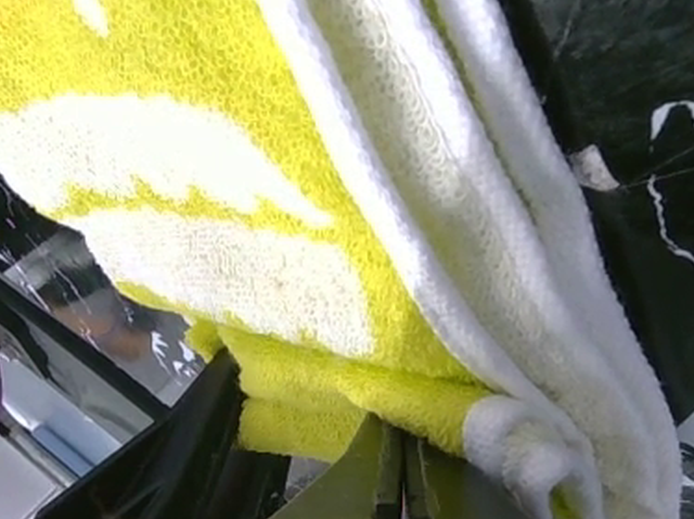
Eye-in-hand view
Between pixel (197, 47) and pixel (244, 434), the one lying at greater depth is pixel (244, 434).
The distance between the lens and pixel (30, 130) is 15.2 cm.
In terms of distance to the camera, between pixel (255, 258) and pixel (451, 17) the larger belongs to pixel (255, 258).
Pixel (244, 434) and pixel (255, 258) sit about 5.9 cm from each other.
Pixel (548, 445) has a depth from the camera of 9.3 cm.
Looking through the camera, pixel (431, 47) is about 8.3 cm away.
